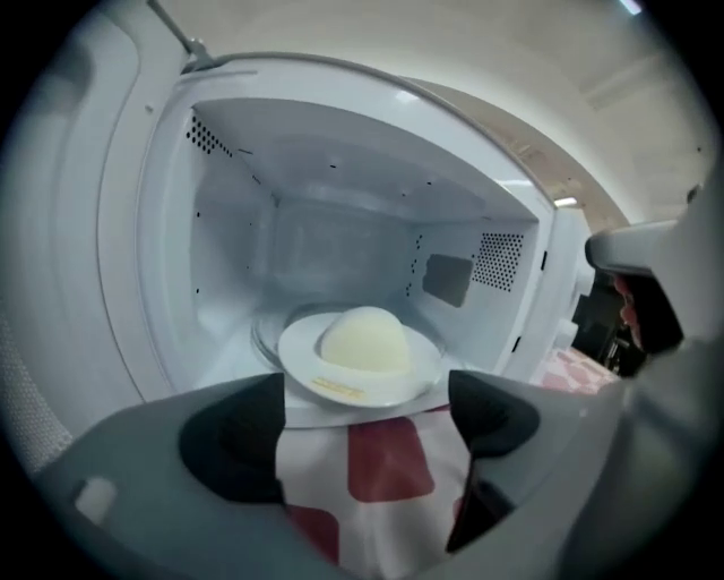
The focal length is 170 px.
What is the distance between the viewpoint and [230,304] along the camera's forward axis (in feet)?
0.55

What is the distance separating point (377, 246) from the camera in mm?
359

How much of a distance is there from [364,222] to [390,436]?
0.35 m

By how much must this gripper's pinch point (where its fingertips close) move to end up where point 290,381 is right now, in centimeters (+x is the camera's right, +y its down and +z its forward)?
(-6.9, 2.2, 1.4)

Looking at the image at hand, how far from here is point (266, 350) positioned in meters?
0.15

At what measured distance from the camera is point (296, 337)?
0.16 meters

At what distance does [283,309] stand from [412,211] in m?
0.26

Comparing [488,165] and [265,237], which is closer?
[488,165]

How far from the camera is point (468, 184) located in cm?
11.3

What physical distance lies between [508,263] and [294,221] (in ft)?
1.13

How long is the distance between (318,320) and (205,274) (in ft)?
0.40

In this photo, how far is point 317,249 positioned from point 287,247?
0.06 m

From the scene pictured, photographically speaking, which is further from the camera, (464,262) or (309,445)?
(464,262)

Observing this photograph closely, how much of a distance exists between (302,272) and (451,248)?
0.28m

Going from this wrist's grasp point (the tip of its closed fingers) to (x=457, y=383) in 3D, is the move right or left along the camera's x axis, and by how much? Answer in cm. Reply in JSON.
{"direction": "right", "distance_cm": 3.7}

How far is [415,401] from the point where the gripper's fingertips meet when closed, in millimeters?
70

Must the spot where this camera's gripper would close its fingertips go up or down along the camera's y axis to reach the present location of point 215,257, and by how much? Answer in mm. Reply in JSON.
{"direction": "up", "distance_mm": 84}

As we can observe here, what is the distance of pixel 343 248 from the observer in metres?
0.34

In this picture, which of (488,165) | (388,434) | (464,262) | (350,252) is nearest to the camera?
(488,165)

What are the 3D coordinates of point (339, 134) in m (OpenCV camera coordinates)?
(-0.015, -0.094, 0.081)

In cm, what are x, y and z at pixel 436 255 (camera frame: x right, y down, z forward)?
(13.0, -6.2, 29.2)

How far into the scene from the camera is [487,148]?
0.08 meters

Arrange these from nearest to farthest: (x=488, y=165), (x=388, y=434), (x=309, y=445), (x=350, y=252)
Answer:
(x=488, y=165) < (x=309, y=445) < (x=388, y=434) < (x=350, y=252)

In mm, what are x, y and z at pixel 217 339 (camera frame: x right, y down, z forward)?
(-137, 46, 128)

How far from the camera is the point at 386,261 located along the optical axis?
37.0cm

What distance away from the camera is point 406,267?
0.38 m

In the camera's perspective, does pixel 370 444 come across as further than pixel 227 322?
No
